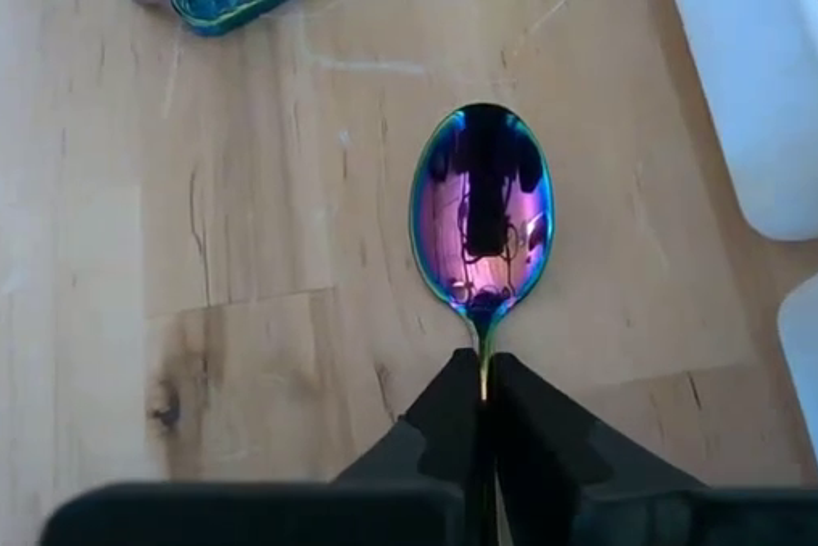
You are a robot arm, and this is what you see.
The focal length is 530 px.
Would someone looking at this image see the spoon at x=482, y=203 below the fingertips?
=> no
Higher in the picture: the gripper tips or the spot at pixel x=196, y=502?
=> the gripper tips
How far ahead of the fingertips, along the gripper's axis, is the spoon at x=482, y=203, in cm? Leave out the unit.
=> 1.0
